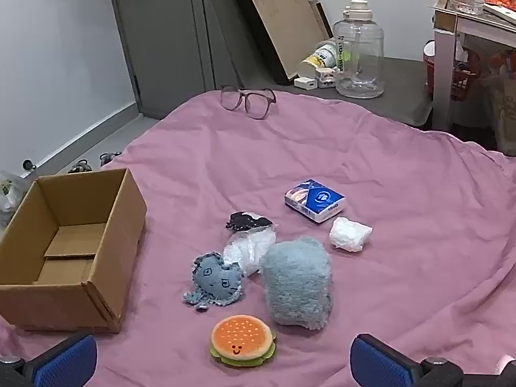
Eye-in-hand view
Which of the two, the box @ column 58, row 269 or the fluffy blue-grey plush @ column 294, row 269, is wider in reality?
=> box
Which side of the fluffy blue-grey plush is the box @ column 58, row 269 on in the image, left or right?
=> left
